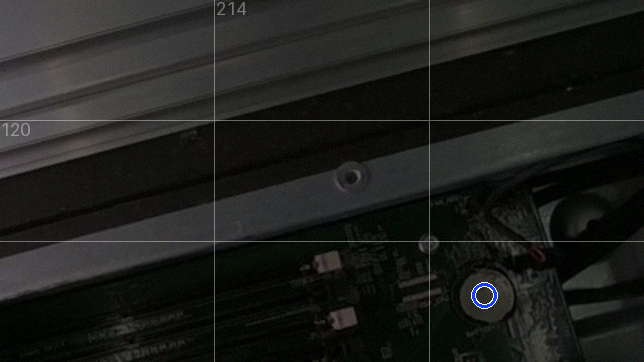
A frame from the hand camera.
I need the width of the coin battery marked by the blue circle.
Around 2.2 cm
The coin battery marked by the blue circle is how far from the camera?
Around 23.5 cm
